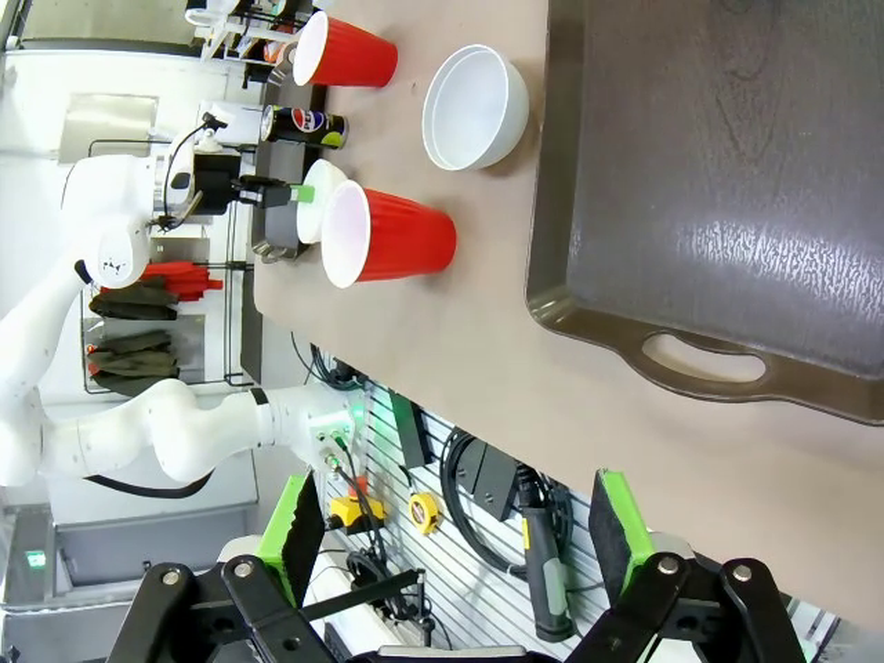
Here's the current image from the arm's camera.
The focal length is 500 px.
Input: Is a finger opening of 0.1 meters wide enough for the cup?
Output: yes
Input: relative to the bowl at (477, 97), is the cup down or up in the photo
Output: down
